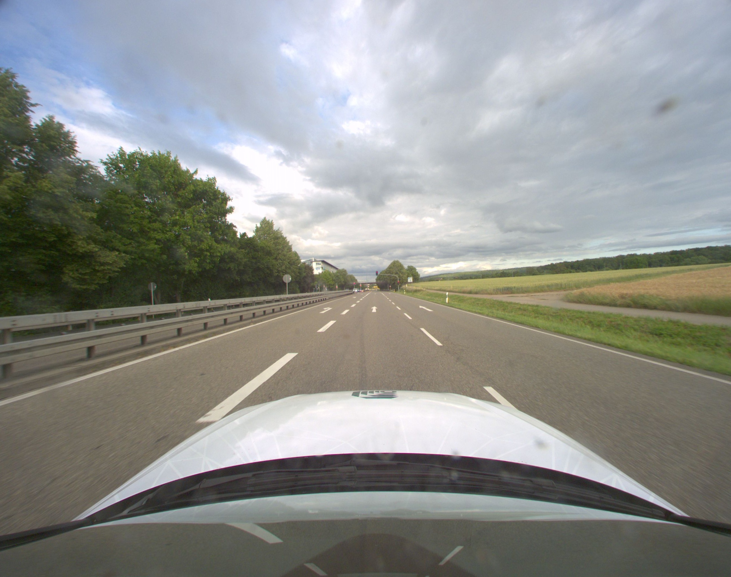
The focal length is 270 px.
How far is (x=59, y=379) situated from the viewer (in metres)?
4.72

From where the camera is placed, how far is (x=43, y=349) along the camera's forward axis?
190 inches

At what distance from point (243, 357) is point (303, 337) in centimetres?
250

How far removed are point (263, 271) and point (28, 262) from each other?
27.1 metres

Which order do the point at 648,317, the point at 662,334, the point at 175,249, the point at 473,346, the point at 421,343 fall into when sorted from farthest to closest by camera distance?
the point at 175,249 > the point at 648,317 > the point at 662,334 > the point at 421,343 > the point at 473,346

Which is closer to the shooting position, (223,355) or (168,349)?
(223,355)

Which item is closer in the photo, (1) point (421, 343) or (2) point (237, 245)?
(1) point (421, 343)

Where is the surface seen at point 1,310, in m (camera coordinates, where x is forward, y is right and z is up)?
(13.30, -17.95, -1.11)

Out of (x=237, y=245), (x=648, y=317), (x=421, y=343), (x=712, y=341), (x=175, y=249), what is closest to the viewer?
(x=421, y=343)

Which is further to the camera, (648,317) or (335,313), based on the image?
(335,313)

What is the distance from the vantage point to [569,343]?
6.94 m

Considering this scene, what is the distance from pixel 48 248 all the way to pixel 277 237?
33.8 metres

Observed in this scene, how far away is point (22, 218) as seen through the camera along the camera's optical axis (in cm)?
1300

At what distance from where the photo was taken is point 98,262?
1609 cm

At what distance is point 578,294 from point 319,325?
1882 centimetres

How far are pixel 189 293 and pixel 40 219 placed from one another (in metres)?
14.6

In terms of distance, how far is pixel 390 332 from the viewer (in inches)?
361

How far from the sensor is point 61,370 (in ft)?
16.3

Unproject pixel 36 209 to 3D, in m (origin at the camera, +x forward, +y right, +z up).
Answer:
(13.26, -16.22, 3.71)

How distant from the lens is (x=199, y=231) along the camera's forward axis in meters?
23.7

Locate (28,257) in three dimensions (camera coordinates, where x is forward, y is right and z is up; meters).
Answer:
(13.50, -16.89, 1.45)

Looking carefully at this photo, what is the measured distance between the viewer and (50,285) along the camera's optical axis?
15604 millimetres

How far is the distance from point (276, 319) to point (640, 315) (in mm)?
16093
